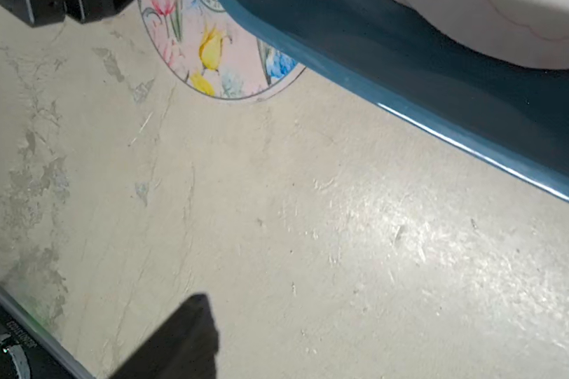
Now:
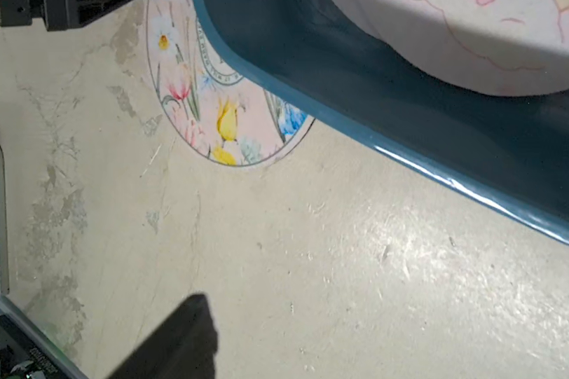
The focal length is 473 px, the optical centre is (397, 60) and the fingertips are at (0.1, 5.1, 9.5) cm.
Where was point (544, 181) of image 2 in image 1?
out of view
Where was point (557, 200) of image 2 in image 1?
out of view
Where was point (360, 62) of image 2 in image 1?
[381, 28]
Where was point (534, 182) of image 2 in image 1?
out of view
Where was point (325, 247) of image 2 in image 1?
[332, 226]
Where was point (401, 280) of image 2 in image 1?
[415, 263]
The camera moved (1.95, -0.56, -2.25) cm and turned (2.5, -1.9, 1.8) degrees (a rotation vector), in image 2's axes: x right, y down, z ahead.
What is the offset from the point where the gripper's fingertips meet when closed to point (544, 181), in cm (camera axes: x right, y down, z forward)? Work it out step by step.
In image 1: out of view, so can't triangulate
Depth by eye ~ 16.9 cm
Right of the camera ~ 5.3 cm
Down from the camera ~ 4.1 cm
Offset = (right, down, depth) - fingertips = (5.3, 4.1, 16.9) - (0.1, 5.1, 9.5) = (5.2, -1.0, 7.4) cm
Between the fingers? no
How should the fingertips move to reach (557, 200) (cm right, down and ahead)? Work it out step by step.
In image 1: out of view, so can't triangulate
Depth by eye ~ 15.9 cm
Right of the camera ~ 5.4 cm
Down from the camera ~ 4.4 cm
Offset = (right, down, depth) - fingertips = (5.4, 4.4, 15.9) - (0.1, 5.1, 9.5) = (5.3, -0.7, 6.4) cm
Between the fingers? no
